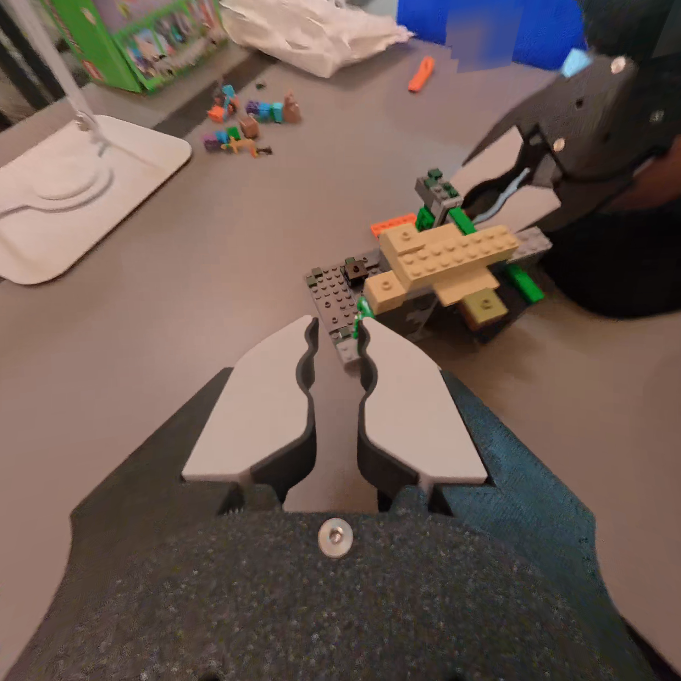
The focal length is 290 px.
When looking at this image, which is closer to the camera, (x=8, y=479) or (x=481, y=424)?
(x=481, y=424)

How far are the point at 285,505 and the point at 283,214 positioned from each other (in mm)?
260

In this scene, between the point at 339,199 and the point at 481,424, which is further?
the point at 339,199

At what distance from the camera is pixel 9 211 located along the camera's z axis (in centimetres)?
28.2

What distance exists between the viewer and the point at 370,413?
0.255 feet

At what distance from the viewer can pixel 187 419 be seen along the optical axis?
0.245ft

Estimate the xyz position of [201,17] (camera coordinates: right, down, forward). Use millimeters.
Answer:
(-196, -455, 403)

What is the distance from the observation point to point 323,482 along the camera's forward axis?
189mm

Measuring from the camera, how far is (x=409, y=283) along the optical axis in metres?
0.139

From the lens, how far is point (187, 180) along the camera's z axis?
312 millimetres

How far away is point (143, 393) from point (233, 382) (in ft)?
0.560

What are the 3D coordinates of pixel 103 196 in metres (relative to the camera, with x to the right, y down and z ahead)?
(-0.243, -0.148, 0.293)

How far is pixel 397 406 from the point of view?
80 mm

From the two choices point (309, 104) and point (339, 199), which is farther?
point (309, 104)

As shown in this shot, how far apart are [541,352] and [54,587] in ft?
1.172

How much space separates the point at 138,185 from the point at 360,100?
29.9cm

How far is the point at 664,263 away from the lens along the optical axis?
0.245 meters
